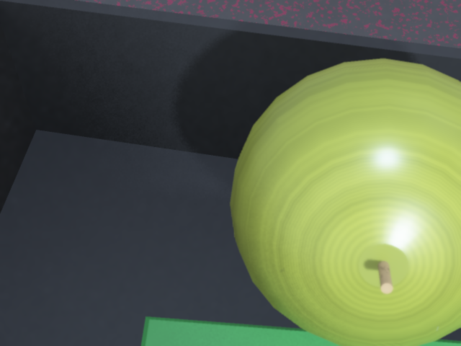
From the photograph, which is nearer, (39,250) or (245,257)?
(245,257)

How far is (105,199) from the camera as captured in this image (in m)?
0.303

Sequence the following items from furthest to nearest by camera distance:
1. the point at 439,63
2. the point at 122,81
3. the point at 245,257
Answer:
the point at 122,81
the point at 439,63
the point at 245,257

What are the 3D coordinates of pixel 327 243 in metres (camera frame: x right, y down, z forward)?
(0.022, 0.016, 0.171)

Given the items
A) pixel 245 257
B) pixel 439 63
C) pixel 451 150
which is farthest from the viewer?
pixel 439 63

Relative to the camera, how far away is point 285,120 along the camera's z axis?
183mm

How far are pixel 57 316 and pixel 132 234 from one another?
0.138ft

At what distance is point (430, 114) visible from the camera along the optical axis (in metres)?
0.172

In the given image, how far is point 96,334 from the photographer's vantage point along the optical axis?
0.882 ft

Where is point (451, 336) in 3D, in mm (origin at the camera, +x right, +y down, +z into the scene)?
(78, 58, 268)

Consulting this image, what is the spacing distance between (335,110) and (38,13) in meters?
0.136

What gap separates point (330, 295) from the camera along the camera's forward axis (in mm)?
176

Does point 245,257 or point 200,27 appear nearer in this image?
point 245,257

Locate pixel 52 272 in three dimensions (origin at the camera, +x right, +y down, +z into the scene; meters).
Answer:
(-0.066, 0.037, 0.283)

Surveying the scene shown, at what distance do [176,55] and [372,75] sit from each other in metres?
0.105

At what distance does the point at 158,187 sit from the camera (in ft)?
1.004

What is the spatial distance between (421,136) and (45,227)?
0.173 m

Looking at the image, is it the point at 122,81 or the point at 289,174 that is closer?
the point at 289,174

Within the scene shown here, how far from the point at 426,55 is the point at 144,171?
12.3 cm

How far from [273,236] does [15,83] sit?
0.517ft

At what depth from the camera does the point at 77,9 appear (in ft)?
0.861

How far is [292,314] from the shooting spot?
0.190 m

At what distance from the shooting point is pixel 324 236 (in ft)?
0.561
